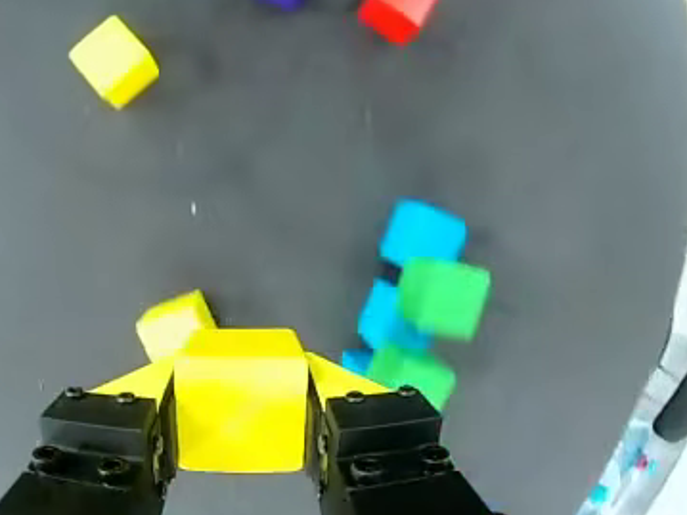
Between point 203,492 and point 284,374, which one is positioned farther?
point 203,492

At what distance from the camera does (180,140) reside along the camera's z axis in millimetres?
185

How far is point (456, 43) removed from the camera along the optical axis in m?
0.213

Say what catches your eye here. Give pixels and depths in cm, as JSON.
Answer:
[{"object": "yellow cube", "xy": [240, 424], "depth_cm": 9.2}]

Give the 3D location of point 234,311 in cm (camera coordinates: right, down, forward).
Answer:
(-5.5, 2.8, 20.2)

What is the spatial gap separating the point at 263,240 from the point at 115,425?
0.143 metres

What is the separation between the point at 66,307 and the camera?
0.593 ft

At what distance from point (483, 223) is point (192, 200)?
16.3 centimetres

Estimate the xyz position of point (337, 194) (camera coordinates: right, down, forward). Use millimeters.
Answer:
(-3, -32, 207)

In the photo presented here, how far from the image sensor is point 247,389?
9.2 cm

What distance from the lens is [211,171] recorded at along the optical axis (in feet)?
0.626

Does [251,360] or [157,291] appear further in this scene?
[157,291]

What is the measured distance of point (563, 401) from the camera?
26.7cm

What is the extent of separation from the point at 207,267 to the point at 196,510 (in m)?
0.164

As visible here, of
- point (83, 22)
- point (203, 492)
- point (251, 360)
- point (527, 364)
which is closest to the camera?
point (251, 360)

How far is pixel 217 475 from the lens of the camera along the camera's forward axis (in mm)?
213

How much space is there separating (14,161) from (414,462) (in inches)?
9.14

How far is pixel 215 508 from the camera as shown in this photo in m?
0.216
